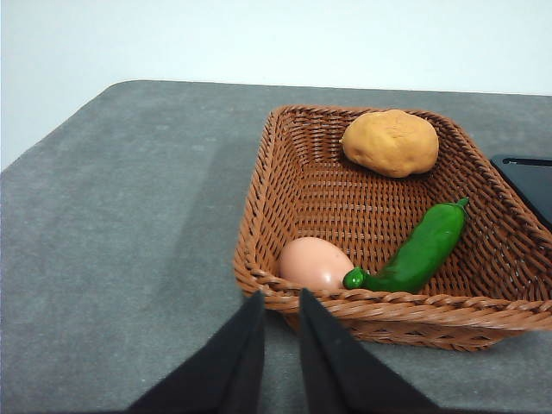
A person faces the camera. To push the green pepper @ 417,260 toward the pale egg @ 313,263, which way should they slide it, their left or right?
right
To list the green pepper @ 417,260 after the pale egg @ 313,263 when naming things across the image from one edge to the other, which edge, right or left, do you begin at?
left
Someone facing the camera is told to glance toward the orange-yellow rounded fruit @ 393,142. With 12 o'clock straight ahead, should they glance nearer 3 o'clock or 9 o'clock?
9 o'clock
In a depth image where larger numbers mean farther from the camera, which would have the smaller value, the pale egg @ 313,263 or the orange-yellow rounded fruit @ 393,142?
the pale egg
